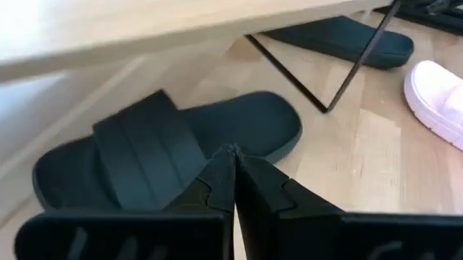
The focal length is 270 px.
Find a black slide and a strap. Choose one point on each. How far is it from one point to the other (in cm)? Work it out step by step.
Black slide: pixel (128, 167), depth ≈ 18.3 cm
Strap: pixel (153, 159), depth ≈ 18.6 cm
Offset in the image plane ≈ 1.7 cm
Depth offset = 18.6 - 18.3 = 0.3 cm
Total distance = √(offset in the image plane² + depth offset²) = √(1.7² + 0.3²) = 1.7 cm
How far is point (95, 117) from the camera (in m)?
0.290
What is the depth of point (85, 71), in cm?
35.0
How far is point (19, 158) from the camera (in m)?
0.245
